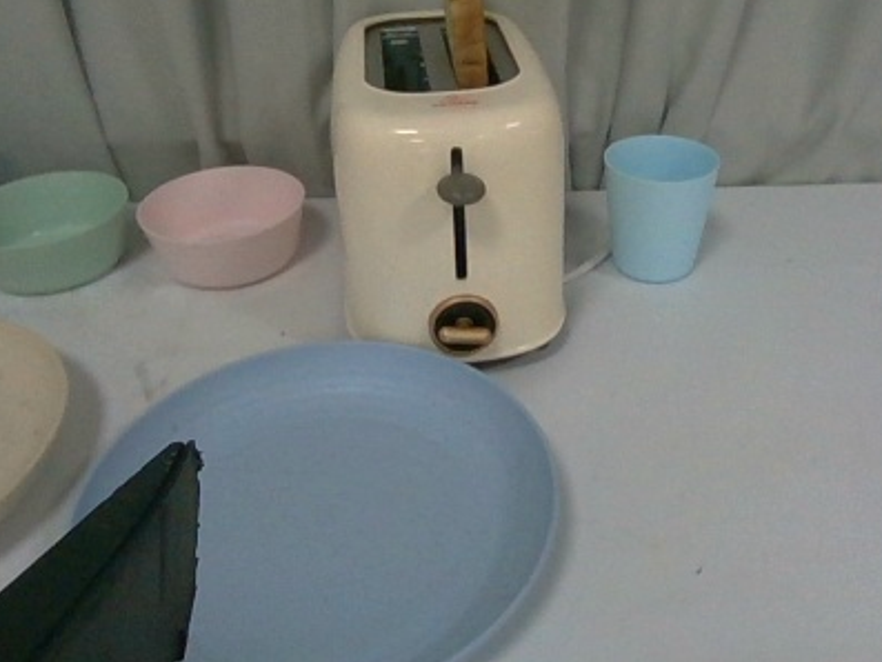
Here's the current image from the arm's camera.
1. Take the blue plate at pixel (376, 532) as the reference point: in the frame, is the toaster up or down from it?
up
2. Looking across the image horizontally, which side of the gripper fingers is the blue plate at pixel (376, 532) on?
left
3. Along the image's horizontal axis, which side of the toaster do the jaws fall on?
right
